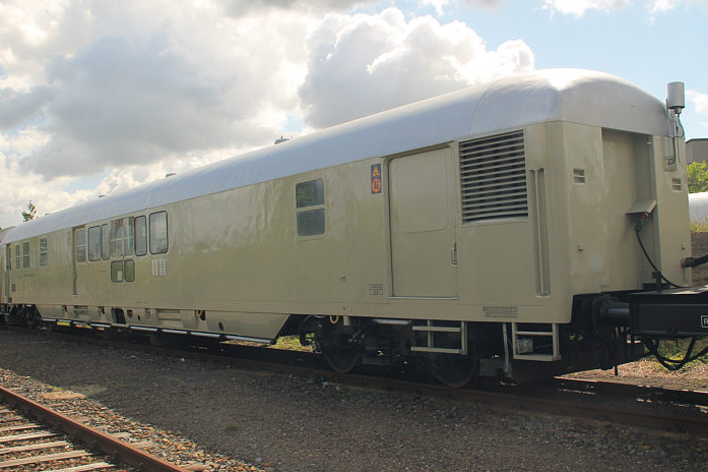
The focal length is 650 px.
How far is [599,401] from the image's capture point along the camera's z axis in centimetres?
664

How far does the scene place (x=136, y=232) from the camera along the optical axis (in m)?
12.8

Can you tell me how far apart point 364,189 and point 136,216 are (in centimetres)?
680

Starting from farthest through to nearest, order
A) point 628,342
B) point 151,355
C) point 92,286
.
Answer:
point 92,286
point 151,355
point 628,342

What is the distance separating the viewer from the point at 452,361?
7.20m

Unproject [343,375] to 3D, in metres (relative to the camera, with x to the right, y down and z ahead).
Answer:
(-0.13, 1.80, 8.33)

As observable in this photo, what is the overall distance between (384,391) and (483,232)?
244 centimetres

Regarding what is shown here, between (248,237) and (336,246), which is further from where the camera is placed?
(248,237)

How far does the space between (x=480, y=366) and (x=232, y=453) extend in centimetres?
263

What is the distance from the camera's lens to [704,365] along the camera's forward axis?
840 cm

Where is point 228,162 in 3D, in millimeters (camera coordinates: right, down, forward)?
(-2112, -1235, 10822)

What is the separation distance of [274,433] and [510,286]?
105 inches

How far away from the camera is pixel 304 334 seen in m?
9.03

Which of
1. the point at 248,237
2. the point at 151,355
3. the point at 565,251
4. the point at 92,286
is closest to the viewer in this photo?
the point at 565,251

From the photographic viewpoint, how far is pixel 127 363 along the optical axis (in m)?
11.3

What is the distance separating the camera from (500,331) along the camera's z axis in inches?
264

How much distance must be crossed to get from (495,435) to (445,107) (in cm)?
333

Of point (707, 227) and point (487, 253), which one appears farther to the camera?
point (707, 227)

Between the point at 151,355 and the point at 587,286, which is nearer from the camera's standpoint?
the point at 587,286

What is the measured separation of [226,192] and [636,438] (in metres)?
7.04

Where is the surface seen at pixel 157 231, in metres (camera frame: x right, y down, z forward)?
(-3.68, -0.09, 12.10)

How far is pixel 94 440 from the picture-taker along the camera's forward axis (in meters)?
6.05

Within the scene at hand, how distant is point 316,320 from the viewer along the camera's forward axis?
8.67 metres
